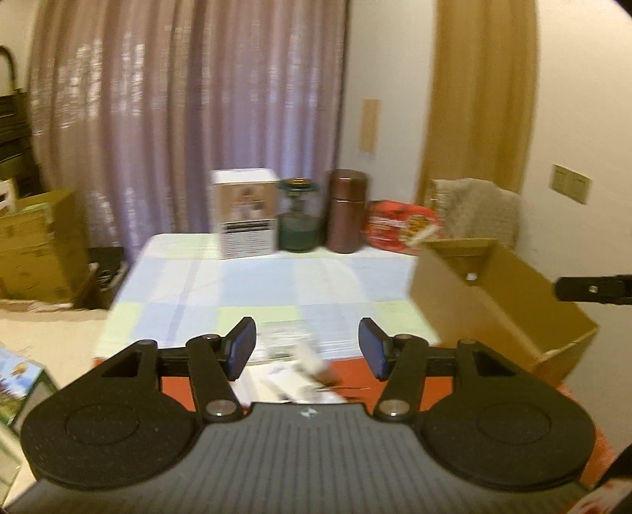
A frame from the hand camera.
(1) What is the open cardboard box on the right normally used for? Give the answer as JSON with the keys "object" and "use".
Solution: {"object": "open cardboard box", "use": "packing, storing or shipping things"}
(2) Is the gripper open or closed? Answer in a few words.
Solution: It is open.
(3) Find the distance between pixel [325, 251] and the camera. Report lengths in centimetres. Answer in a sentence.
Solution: Pixel [325, 251] sits 74 cm from the camera.
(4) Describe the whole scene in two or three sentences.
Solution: A table with a pastel checked cloth stands in a room with a shiny curtain behind it and pale walls to the right. Along its far side are a box, a jar, a brown cylindrical container and a red packet, and an open cardboard box sits on the right. A black gripper is in the foreground, with some white items on an orange-red surface just beyond it.
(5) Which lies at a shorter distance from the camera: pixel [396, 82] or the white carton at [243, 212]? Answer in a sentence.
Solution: Of pixel [396, 82] and the white carton at [243, 212], the shallower in depth is the white carton at [243, 212].
